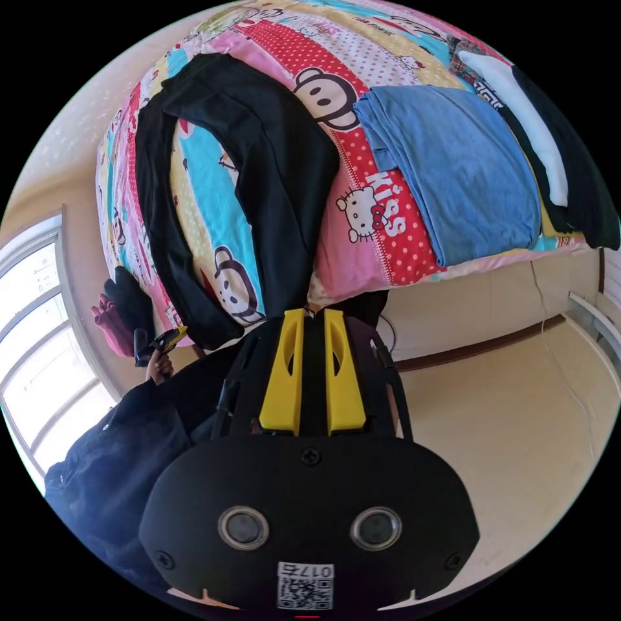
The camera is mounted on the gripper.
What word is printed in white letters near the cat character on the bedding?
Kiss
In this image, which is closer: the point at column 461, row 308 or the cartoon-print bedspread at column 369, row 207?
The cartoon-print bedspread at column 369, row 207
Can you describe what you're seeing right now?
Through a round fisheye view, I see a gripper with yellow jaws in front of a bed with a colourful cartoon-print cover, on which clothes including a black garment and a folded blue one are laid out, with a person in dark clothing and a bright window to the left.
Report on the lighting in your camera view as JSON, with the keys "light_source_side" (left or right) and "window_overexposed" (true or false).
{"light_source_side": "left", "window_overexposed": true}
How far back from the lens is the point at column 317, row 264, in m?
0.274 m
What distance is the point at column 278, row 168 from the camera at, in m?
0.216 m
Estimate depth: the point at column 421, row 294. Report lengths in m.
0.767 m
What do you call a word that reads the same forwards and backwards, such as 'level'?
It's called a palindrome.
